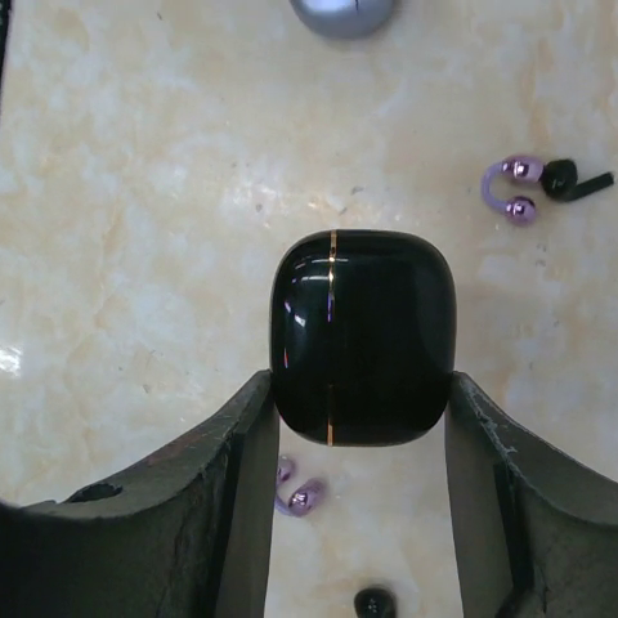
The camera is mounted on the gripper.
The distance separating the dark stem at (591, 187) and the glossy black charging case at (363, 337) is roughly 15.8 cm.
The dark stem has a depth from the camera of 23.9 cm.
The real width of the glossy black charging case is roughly 4.4 cm.
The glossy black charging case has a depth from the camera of 12.8 cm.
